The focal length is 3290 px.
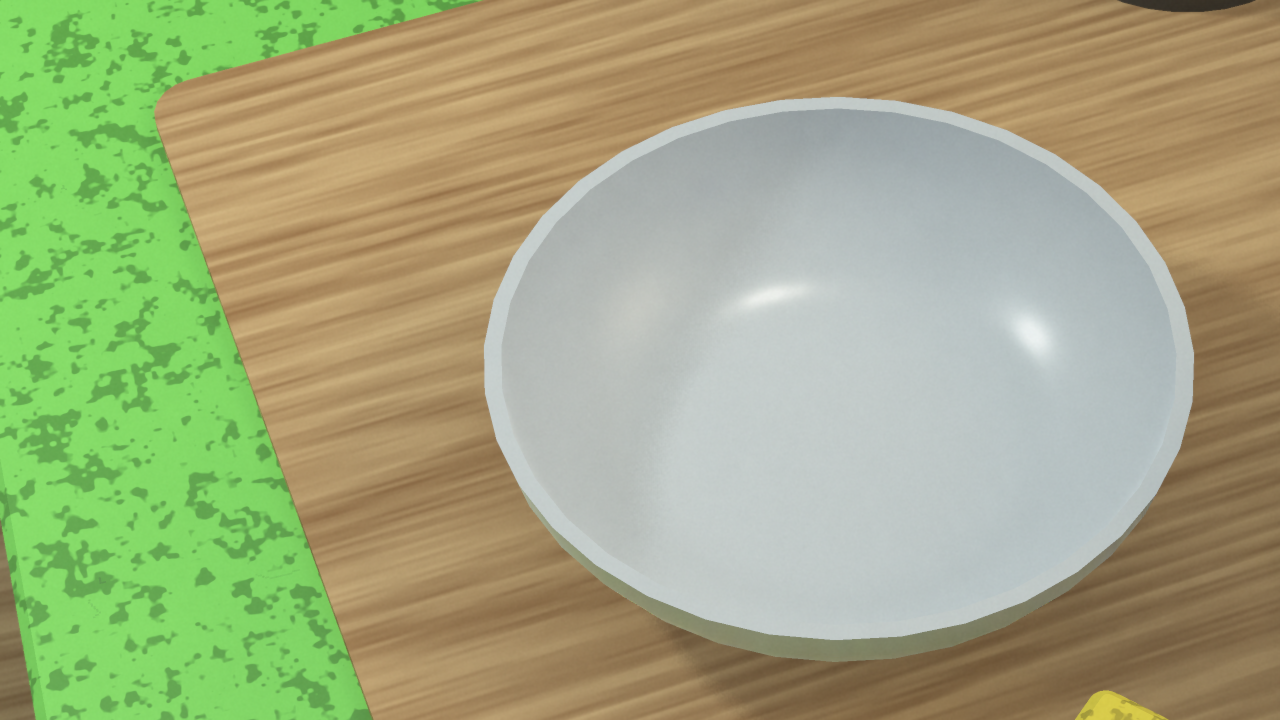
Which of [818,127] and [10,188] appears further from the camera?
[10,188]

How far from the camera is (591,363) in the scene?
59.2 centimetres

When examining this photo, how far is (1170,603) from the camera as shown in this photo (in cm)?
56.8

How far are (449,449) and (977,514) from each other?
9.6 centimetres

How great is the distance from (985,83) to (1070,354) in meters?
0.081

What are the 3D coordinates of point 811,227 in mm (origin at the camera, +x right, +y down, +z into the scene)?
(32, -25, 611)

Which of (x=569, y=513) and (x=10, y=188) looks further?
(x=10, y=188)

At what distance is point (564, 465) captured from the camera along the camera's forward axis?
574 mm

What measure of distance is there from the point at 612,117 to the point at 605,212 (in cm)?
5.5

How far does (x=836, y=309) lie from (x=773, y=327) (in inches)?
0.49

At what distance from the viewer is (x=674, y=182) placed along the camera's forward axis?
0.604 metres

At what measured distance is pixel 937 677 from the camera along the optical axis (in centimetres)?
56.0

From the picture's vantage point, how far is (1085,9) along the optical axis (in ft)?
2.176

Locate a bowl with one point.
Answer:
(838,376)

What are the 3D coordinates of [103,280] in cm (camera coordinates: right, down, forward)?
(-10.2, -1.5, 62.8)

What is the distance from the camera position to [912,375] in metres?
0.598

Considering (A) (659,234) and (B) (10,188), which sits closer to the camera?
(A) (659,234)

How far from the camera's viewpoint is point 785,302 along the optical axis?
609 mm
